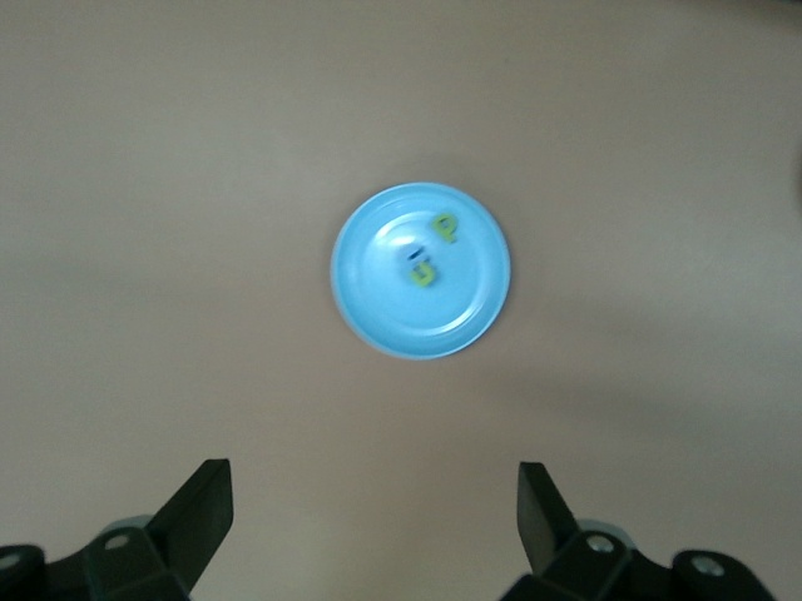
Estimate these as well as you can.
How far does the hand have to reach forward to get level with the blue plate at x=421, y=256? 0.40 m
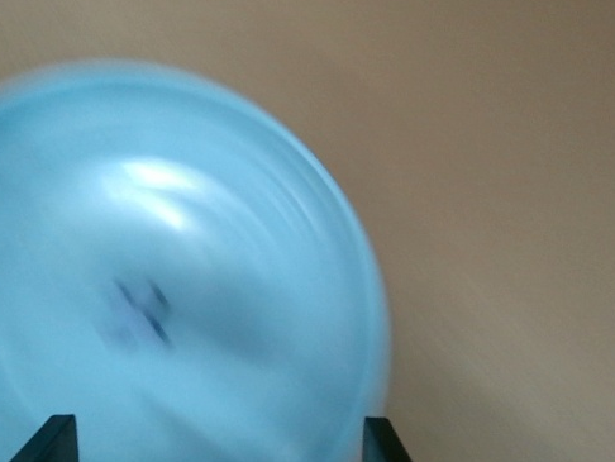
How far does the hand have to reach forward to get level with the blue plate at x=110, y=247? 0.04 m
